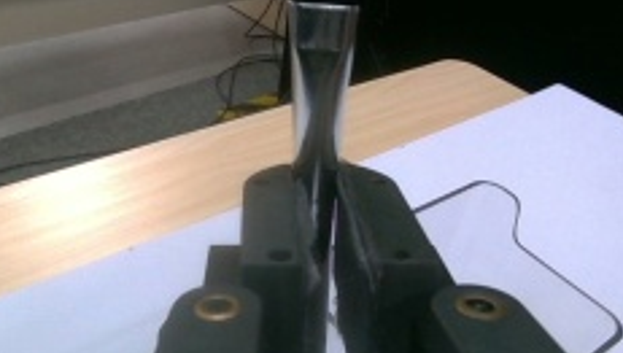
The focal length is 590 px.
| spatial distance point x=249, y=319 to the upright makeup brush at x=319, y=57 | 4.0 centimetres |
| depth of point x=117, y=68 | 169.8 centimetres |
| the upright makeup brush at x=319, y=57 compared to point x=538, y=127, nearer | the upright makeup brush at x=319, y=57 |
